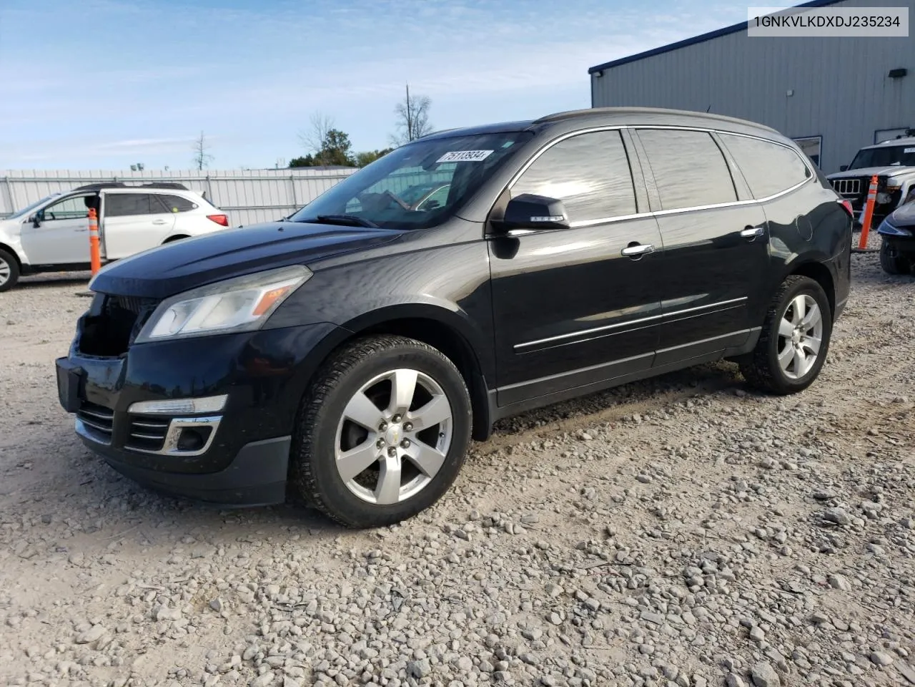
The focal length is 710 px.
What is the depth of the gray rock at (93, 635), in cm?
231.6
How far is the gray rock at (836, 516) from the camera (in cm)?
296.5
